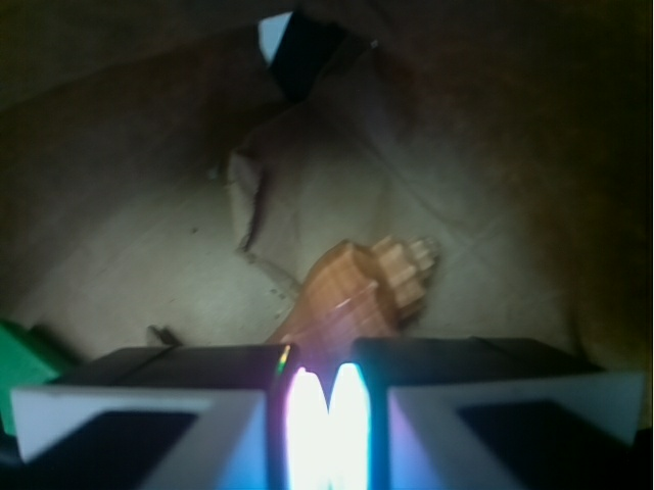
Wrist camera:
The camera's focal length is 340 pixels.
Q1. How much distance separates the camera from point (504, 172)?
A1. 98 millimeters.

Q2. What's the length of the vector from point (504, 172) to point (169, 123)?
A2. 110 millimeters.

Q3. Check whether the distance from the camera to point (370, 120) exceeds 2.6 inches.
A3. Yes.

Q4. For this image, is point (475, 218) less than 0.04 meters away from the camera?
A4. No.

